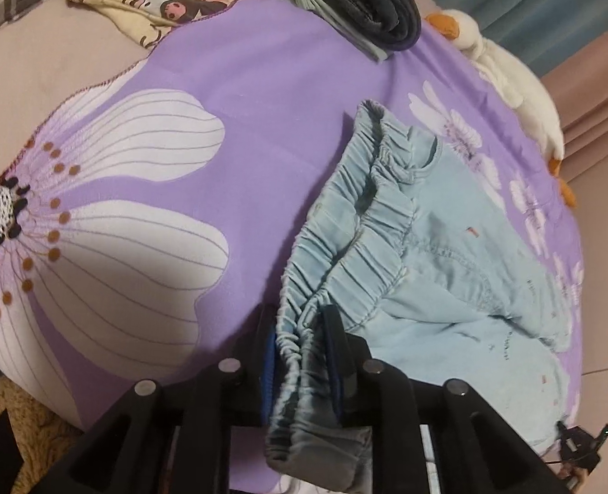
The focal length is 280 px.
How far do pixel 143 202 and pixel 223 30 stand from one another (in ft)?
0.500

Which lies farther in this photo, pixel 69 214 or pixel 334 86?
pixel 334 86

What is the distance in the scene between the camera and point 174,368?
0.092m

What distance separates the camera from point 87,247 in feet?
0.286

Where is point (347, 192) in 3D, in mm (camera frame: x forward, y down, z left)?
(153, -31, -24)

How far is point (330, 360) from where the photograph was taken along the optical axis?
0.087m

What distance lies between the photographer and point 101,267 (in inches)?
3.47

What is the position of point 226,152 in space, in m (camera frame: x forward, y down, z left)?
(0.137, -0.050, 0.041)

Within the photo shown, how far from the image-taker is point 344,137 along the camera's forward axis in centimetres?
19.2

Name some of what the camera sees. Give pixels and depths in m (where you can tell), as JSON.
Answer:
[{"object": "purple flowered cloth", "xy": [281, 97], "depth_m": 0.175}, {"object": "white plush duck", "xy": [520, 88]}]

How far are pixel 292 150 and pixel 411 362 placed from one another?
0.481ft

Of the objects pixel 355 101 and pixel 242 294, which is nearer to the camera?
pixel 242 294

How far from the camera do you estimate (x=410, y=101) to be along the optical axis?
0.299 meters

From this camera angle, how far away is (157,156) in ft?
0.376

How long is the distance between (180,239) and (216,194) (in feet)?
0.097

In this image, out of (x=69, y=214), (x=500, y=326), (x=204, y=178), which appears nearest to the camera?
(x=69, y=214)

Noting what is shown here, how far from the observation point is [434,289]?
15.8 centimetres

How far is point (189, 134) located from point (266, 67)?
95mm
